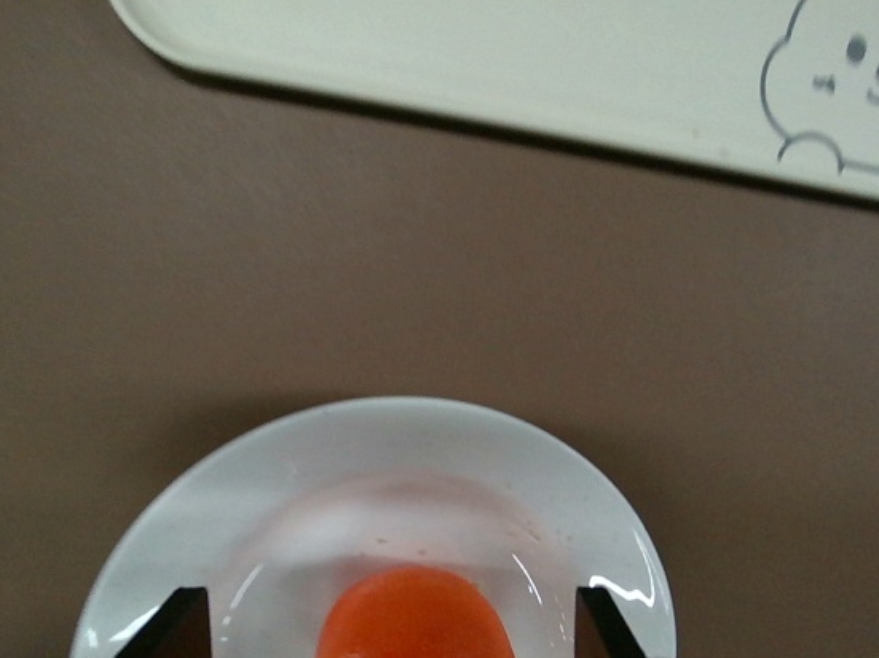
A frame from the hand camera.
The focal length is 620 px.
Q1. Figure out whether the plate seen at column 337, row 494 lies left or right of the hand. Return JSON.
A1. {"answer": "left"}

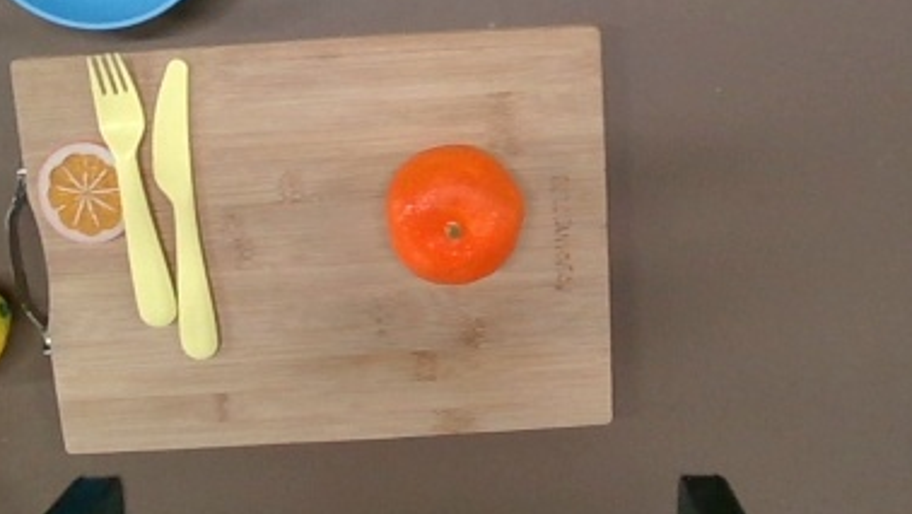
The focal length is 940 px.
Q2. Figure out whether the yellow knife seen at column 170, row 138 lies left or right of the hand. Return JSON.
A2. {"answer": "left"}

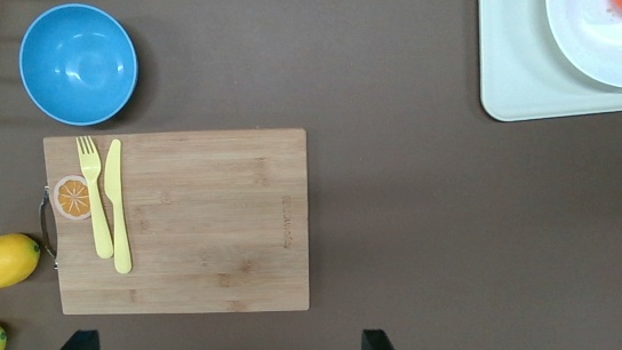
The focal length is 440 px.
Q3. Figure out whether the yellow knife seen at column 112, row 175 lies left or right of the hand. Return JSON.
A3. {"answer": "left"}

